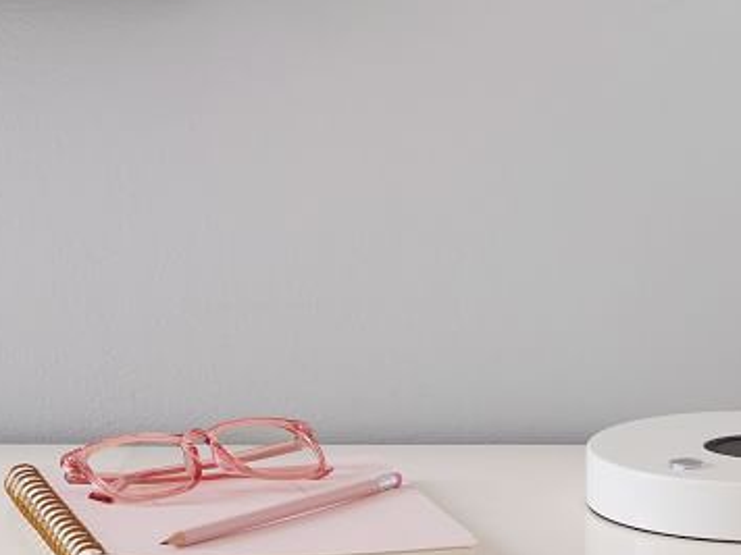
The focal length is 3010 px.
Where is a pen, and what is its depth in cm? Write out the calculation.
Position in the image: (288, 510)
Edges: (161, 543), (400, 479)
Size in the image = sqrt((400 - 161)**2 + (543 - 479)**2) = 247 px
Real size ~ 11.7 cm
Depth = focal length * real size / size in the image = 3010 * 11.7 / 247 = 142.6 cm
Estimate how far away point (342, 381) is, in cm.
159.1
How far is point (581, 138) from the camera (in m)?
1.589
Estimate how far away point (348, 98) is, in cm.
158.7
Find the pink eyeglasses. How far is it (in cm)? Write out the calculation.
Position in the image: (188, 462)
Edges: (63, 472), (319, 445)
Size in the image = sqrt((319 - 63)**2 + (472 - 445)**2) = 257 px
Real size ~ 12.8 cm
Depth = focal length * real size / size in the image = 3010 * 12.8 / 257 = 149.9 cm
